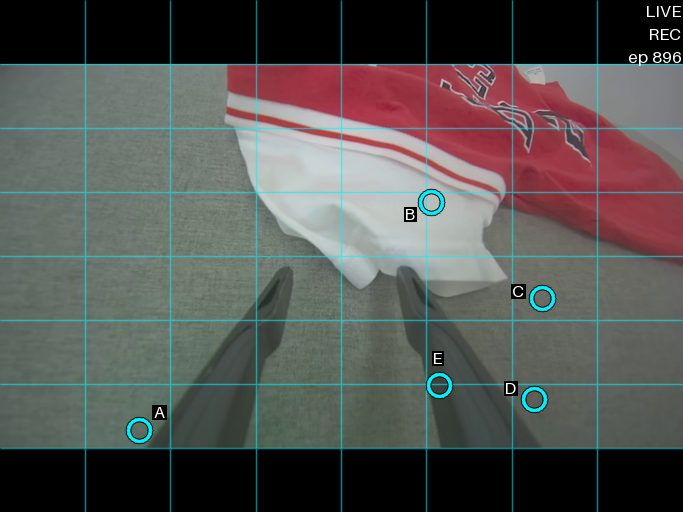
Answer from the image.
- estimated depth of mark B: 13.9cm
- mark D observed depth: 11.6cm
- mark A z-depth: 8.3cm
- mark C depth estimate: 13.9cm
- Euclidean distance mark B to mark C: 8.1cm
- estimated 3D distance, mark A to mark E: 10.0cm
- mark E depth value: 6.9cm
